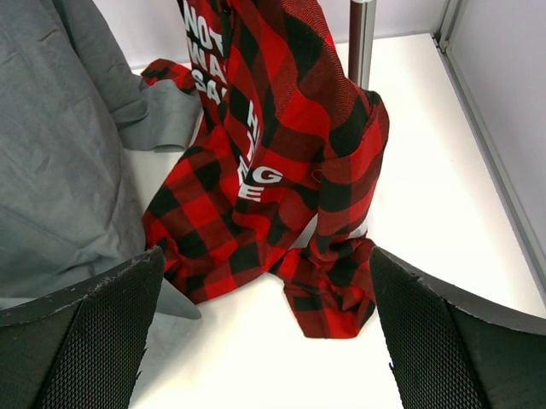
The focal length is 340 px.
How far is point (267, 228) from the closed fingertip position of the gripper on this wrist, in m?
0.271

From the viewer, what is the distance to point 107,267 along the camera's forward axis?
389 mm

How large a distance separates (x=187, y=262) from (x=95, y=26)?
0.349m

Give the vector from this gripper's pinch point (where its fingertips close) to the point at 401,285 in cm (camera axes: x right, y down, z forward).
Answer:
(4.8, 0.7, -3.5)

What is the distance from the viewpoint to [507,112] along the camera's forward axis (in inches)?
19.02

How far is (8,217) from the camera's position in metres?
0.315

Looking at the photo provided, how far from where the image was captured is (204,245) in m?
0.466

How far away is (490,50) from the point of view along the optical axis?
509 mm

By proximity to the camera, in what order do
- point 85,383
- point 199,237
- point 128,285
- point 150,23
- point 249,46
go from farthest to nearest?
point 150,23 → point 199,237 → point 249,46 → point 128,285 → point 85,383

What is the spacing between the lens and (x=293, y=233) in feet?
1.283

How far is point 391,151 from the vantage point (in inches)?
20.37

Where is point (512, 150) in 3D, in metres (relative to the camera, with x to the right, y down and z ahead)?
(0.345, -0.082, 0.476)

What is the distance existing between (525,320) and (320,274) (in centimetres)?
34.2

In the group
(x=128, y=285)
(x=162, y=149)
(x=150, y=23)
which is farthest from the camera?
(x=150, y=23)

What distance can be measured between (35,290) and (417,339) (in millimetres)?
413

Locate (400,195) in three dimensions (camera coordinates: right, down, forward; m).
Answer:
(0.183, -0.017, 0.477)

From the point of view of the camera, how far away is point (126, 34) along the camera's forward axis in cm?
68.0

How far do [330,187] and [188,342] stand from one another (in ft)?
0.942

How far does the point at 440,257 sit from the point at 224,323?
28.7 cm

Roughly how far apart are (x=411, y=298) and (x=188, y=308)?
0.343 meters

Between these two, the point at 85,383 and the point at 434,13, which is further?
the point at 434,13

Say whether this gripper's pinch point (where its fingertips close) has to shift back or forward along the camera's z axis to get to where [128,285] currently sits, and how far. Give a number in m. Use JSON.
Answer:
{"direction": "back", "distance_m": 0.037}

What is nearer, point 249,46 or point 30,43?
point 249,46

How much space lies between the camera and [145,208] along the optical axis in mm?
527

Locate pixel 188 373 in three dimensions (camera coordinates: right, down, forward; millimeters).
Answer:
(-101, 199, 395)

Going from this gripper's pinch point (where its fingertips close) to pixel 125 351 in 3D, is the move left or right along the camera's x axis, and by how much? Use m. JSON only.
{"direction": "left", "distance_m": 0.045}

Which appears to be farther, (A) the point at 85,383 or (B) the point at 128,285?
(B) the point at 128,285
